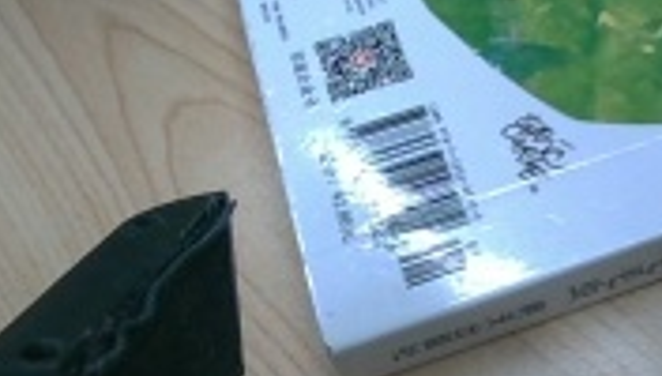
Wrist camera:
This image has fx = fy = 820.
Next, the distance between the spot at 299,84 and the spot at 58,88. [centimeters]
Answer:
Estimated: 5.8 cm.
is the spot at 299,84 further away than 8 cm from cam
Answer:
Yes.
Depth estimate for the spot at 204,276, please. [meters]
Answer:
0.084 m, roughly.
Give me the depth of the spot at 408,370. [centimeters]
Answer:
I'd say 13.0 cm.
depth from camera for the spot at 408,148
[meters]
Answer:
0.132 m, roughly.
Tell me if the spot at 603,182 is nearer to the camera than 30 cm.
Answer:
Yes.
